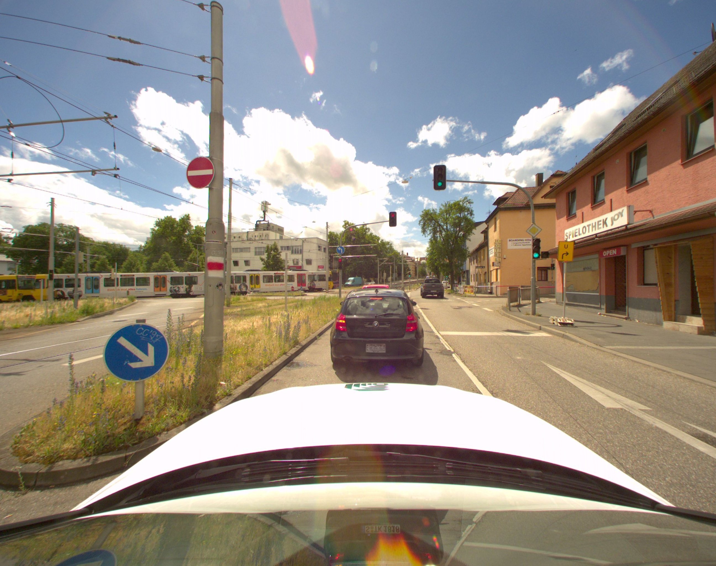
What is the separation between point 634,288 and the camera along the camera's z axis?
31.4 feet

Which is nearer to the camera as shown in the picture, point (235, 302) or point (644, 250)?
point (644, 250)

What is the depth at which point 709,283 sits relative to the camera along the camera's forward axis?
273 inches

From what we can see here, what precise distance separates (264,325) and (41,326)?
933cm

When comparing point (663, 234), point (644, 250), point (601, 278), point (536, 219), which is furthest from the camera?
point (536, 219)

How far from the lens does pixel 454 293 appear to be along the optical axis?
31.3 meters

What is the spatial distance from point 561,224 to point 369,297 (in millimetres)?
15175

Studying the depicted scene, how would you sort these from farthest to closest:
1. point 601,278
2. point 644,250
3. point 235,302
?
point 235,302
point 601,278
point 644,250

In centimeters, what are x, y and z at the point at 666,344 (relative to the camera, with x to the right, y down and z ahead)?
(679, 139, 599)

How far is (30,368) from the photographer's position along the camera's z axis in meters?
4.97

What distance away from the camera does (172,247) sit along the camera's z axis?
217ft

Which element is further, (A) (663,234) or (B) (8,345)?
(A) (663,234)

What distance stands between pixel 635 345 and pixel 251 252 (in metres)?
78.0

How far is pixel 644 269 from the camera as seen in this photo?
9327 mm

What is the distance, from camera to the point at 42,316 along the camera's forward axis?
11873mm

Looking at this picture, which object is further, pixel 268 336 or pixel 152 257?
pixel 152 257

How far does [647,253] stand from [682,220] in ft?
10.2

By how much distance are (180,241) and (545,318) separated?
82.6 m

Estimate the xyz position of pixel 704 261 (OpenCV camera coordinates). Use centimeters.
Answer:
(891, -52, 699)

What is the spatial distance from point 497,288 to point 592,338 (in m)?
22.4

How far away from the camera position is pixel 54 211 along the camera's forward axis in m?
27.6

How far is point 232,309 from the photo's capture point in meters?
15.4

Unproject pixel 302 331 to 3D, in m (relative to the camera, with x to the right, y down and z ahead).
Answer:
(-1.66, 1.36, 7.31)
